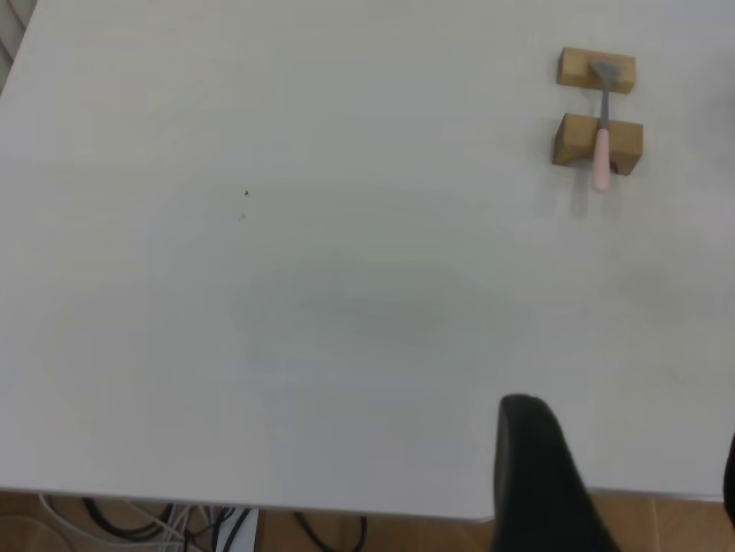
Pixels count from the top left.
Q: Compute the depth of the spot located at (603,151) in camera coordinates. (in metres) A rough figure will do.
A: roughly 0.53 m
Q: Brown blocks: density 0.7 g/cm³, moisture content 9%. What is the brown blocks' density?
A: The brown blocks' density is 0.7 g/cm³.
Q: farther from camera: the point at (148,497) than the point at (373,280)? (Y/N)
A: N
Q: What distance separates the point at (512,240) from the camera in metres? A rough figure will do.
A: roughly 0.53 m
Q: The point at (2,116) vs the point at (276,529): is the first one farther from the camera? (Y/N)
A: N
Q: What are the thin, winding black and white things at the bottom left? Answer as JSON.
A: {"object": "cables"}
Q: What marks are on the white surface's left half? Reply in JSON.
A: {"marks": "small dark specks"}
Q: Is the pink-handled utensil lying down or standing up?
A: The pink-handled utensil is lying down.
